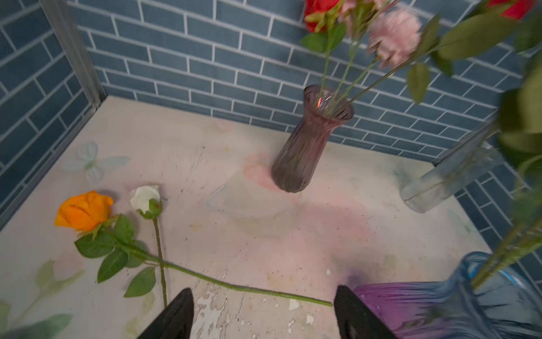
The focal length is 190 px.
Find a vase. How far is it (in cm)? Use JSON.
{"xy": [296, 161], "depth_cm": 42.8}
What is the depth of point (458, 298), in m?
0.20
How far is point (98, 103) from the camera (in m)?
0.54
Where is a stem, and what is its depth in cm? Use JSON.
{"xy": [155, 220], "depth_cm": 36.6}
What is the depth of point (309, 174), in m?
0.46
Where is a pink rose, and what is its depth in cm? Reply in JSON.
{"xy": [394, 36], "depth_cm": 28.0}
